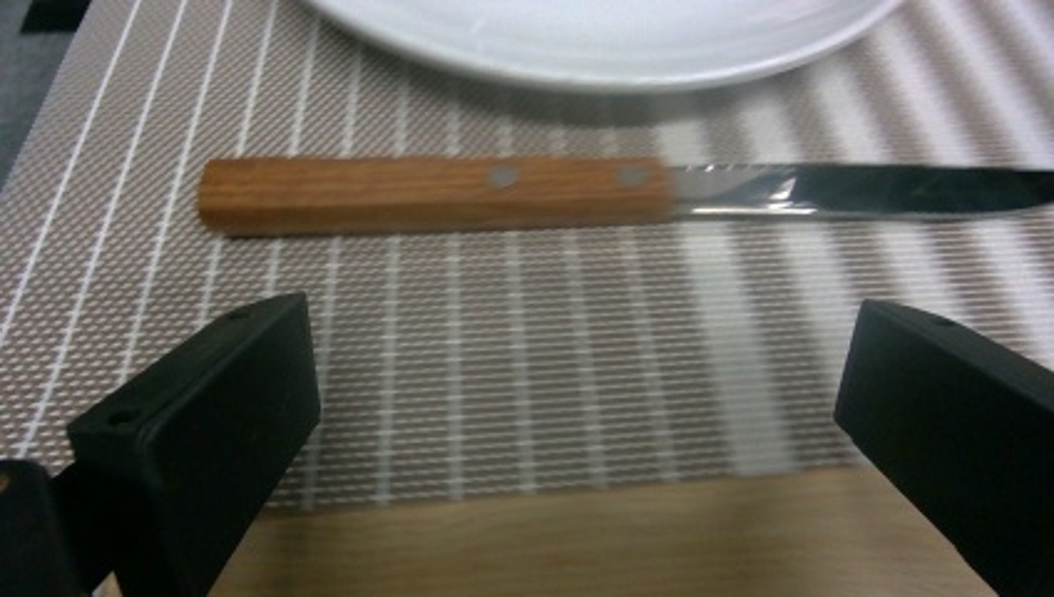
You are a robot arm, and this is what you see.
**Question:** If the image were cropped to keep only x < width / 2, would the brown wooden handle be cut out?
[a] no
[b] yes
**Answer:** a

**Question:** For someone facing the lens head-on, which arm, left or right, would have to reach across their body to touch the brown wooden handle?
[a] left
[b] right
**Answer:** a

